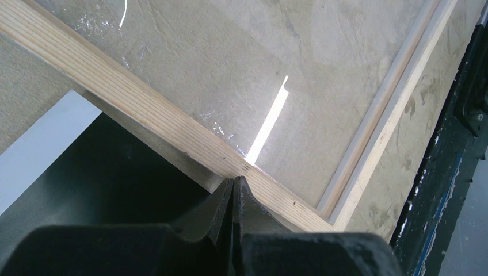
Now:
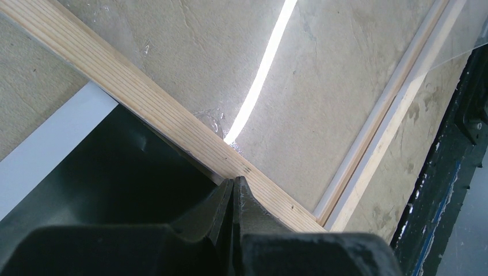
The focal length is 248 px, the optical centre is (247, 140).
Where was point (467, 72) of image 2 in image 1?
[466, 62]
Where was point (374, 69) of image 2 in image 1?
[364, 64]
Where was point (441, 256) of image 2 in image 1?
[444, 252]
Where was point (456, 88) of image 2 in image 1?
[455, 79]
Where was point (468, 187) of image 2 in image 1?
[471, 181]
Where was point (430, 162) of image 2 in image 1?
[429, 157]
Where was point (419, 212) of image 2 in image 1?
[419, 209]
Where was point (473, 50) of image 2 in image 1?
[472, 39]
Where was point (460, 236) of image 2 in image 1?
[464, 231]
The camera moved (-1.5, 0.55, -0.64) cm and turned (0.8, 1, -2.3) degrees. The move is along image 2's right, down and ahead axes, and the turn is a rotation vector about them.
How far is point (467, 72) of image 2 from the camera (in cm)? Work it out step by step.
In image 1: (466, 62)
Lens distortion: small
Corrected for the turn = (466, 62) rotated by (-0.8, -1, 2.3) degrees = (460, 76)
Shift in x = 460 - 467 = -7 px, too small to triangulate
Estimated depth ≈ 33.2 cm
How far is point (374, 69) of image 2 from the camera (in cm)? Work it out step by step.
In image 1: (364, 64)
Lens distortion: small
Corrected for the turn = (364, 64) rotated by (-0.8, -1, 2.3) degrees = (361, 73)
Shift in x = 361 - 374 = -13 px
Pixels from centre = 361 - 247 = 114 px
Depth = (focal length × move right - pixels from centre × move ahead) / shift = (248 × (-1.5) - 114 × (-0.64)) / (-13) = (-372 - (-72.96)) / (-13) = -299.04 / (-13) = 23.0 cm
